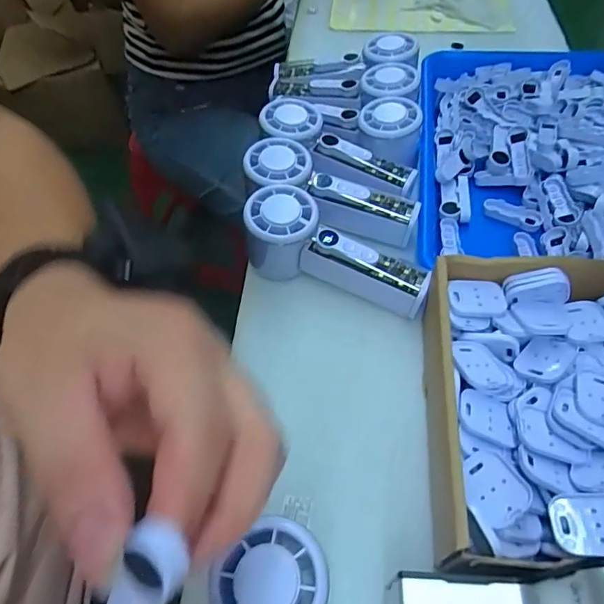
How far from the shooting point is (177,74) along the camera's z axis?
785mm

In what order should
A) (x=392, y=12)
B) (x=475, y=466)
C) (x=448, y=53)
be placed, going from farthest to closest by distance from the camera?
(x=392, y=12) → (x=448, y=53) → (x=475, y=466)

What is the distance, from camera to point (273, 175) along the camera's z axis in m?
0.39

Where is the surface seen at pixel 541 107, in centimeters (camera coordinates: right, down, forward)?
(22.0, -17.9, 44.0)

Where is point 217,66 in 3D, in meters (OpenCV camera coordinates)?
(-0.141, -0.394, 0.799)

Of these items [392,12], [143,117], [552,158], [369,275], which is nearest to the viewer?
[369,275]

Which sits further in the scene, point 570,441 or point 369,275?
point 369,275

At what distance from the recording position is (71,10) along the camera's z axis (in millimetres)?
1896

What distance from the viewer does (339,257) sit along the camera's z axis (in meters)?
0.37

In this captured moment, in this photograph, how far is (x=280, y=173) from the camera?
39.2 centimetres

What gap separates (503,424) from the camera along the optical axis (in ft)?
0.94

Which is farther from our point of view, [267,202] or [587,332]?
[267,202]

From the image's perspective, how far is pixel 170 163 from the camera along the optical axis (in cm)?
86.2

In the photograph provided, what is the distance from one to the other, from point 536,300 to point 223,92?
0.68m

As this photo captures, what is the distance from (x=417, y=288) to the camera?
35.0 centimetres

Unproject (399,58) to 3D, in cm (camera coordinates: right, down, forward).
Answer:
(9.9, -24.7, 48.5)

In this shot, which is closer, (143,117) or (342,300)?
(342,300)

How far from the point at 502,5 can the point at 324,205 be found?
577 mm

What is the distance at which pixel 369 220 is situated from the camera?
40.3 cm

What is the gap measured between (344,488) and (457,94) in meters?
0.39

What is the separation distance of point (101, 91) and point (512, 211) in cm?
169.5

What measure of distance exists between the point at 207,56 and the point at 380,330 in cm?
63.3

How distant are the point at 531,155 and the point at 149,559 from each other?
442 mm
